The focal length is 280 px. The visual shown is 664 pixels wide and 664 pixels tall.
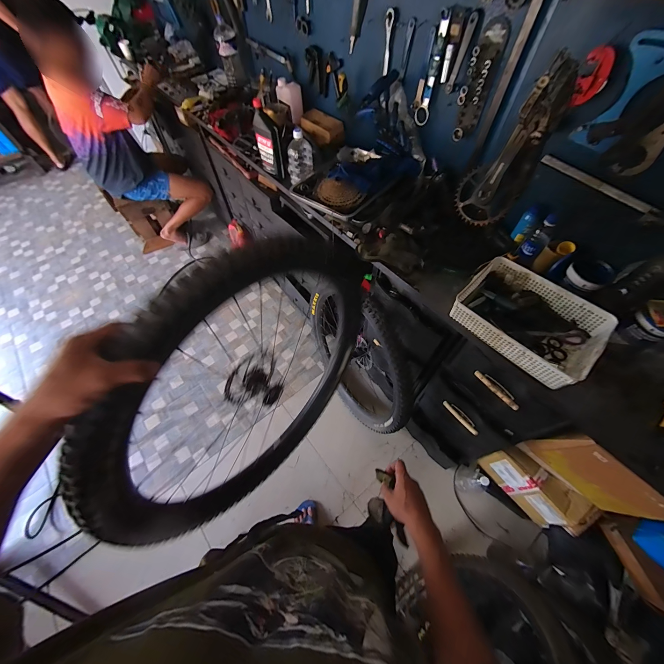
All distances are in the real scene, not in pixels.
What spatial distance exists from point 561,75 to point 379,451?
1.399 meters

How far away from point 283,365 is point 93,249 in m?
1.813

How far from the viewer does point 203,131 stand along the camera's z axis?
151.9 centimetres

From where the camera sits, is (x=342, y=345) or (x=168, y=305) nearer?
(x=168, y=305)

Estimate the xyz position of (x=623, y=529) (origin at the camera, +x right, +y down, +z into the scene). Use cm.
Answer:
(88.5, 60.0, 85.2)

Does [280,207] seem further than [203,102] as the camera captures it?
No

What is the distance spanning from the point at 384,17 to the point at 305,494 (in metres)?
1.819

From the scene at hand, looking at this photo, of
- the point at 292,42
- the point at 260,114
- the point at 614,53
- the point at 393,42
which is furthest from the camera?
the point at 292,42

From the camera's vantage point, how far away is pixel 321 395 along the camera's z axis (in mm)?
947

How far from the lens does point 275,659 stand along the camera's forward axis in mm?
208

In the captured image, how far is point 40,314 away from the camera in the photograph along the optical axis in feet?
6.129

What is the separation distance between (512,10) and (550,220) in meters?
0.496

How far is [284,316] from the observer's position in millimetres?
1811

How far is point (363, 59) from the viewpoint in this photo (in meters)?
0.994

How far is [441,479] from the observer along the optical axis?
1324mm

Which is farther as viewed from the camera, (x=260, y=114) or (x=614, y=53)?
(x=260, y=114)

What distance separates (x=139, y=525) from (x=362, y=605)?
442mm

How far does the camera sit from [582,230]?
0.764m

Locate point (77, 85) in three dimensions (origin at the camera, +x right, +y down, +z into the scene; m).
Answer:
(-1.365, -1.320, 1.504)

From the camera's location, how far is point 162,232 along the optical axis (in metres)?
2.030

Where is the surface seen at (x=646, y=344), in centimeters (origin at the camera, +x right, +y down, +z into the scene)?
(82.1, 3.4, 73.1)

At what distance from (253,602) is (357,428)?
3.987ft

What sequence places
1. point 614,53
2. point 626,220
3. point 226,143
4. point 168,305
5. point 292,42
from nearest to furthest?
point 168,305 < point 614,53 < point 626,220 < point 292,42 < point 226,143
